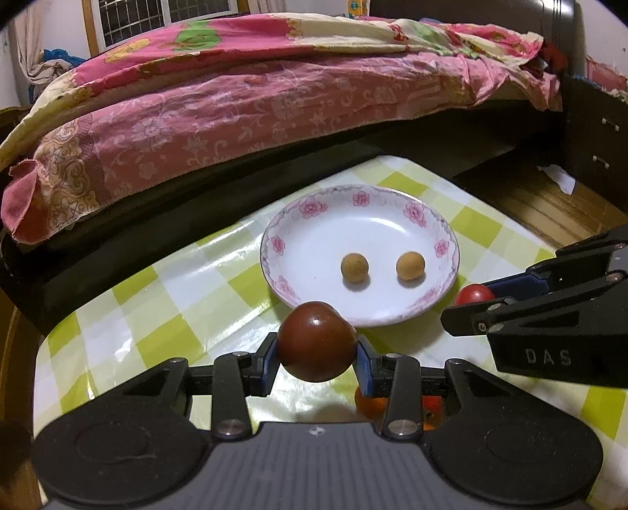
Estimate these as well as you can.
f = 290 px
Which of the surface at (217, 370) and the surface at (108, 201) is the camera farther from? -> the surface at (108, 201)
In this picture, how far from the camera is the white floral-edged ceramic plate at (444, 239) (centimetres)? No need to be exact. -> 26 cm
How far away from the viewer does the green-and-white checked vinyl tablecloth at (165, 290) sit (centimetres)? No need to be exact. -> 27 cm
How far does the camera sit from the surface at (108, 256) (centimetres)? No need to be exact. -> 26 cm
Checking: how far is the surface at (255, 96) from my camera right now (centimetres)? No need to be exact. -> 28 cm
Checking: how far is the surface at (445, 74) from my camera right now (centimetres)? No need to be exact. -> 40 cm
